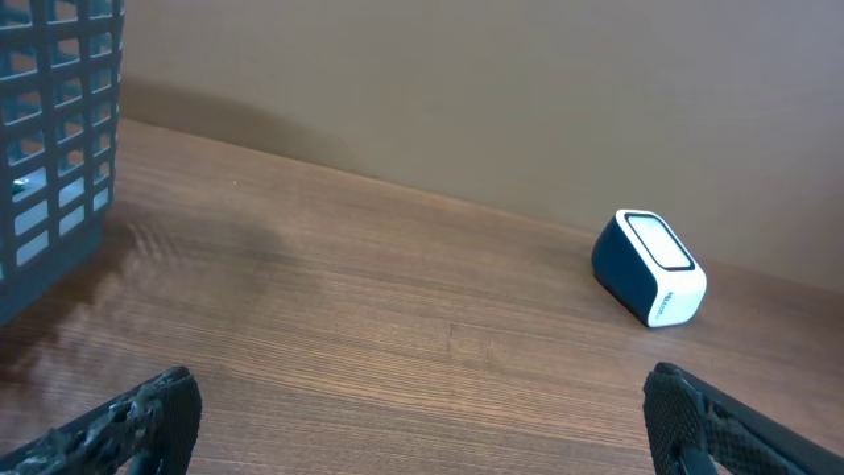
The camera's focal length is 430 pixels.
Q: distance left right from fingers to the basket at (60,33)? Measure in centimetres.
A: The side-to-side move that centers the gripper on the basket at (60,33) is 19.6cm left.
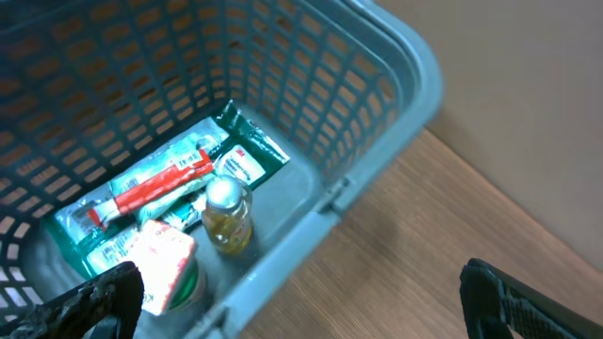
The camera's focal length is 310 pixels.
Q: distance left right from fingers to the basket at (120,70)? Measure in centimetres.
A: The side-to-side move that centers the gripper on the basket at (120,70) is 19.5cm left.
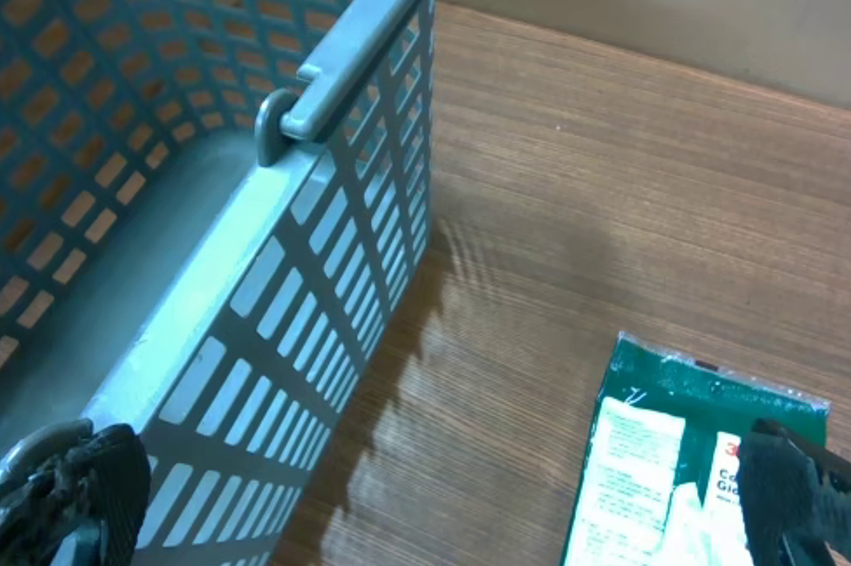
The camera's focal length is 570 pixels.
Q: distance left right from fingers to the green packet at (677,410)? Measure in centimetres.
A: The side-to-side move that centers the gripper on the green packet at (677,410) is 15.0cm right.
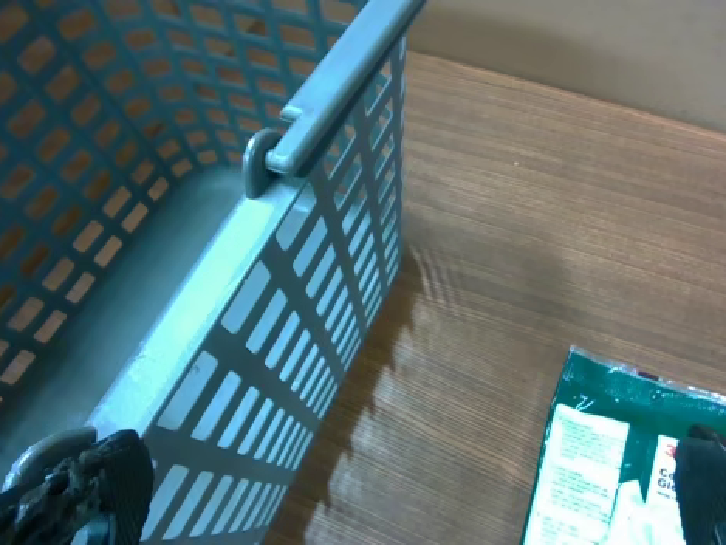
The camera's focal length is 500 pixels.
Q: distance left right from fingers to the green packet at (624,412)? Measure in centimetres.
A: The side-to-side move that centers the gripper on the green packet at (624,412) is 15.0cm right.
